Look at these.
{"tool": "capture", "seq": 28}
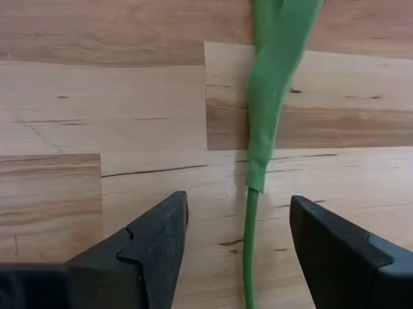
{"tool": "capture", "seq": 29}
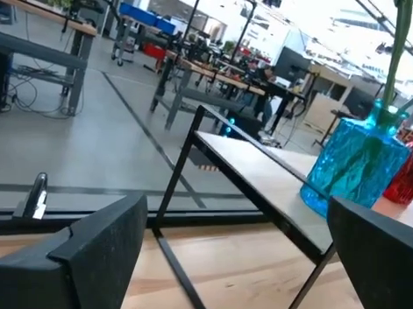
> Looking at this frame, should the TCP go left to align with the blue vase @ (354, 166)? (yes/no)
No
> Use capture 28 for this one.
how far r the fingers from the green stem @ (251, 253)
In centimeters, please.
1.7 centimeters
